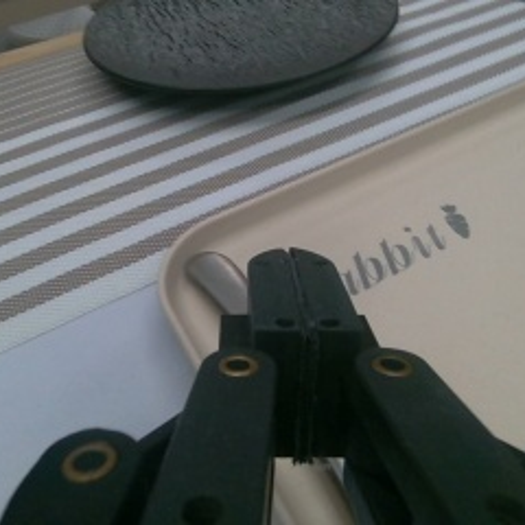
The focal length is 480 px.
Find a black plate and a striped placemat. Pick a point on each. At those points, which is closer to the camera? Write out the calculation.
Black plate: pixel (197, 47), depth: about 31.6 cm
Striped placemat: pixel (86, 167), depth: about 25.1 cm
Compare the depths: 25.1 < 31.6
Closer: striped placemat
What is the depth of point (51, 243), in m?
0.21
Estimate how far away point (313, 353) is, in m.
0.08
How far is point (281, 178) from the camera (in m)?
0.23
